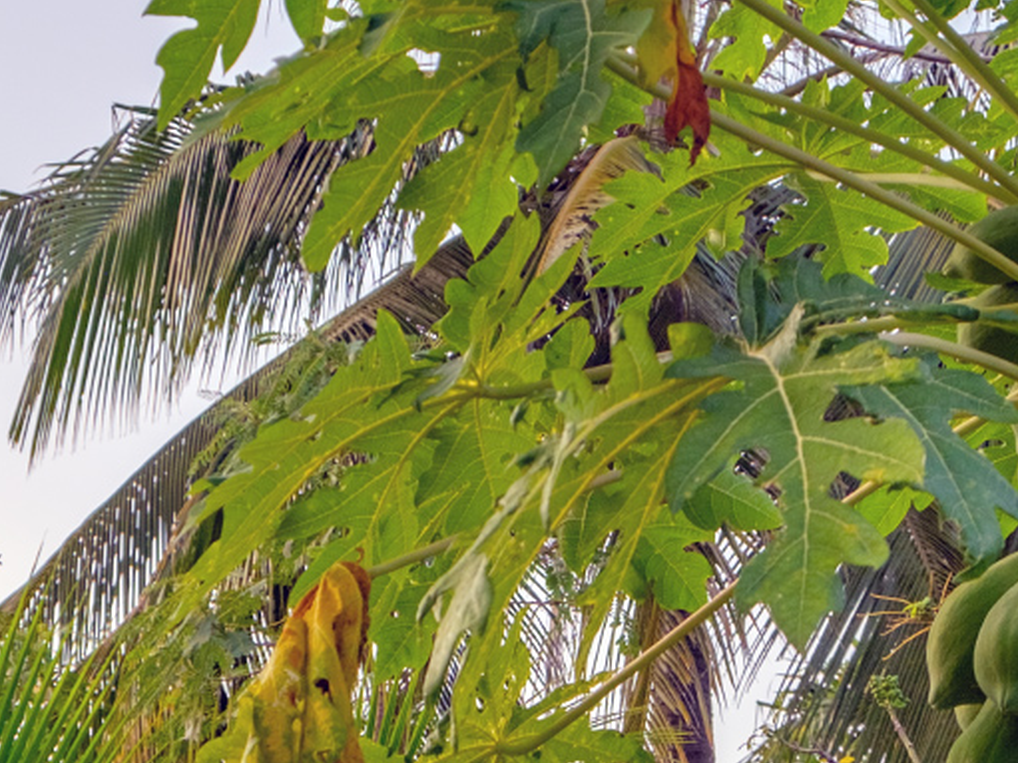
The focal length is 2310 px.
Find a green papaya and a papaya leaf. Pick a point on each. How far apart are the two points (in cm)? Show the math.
Green papaya: pixel (967, 628), depth ≈ 261.3 cm
Papaya leaf: pixel (799, 463), depth ≈ 212.8 cm
Gap across the image ≈ 27.8 cm
Depth gap = 261.3 − 212.8 = 48.5 cm
Straight-line distance = √(gap across the image² + depth gap²) = √(27.8² + 48.5²) = 55.9 cm
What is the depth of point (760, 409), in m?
2.195
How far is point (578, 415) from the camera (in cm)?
224.4
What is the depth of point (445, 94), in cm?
244.8
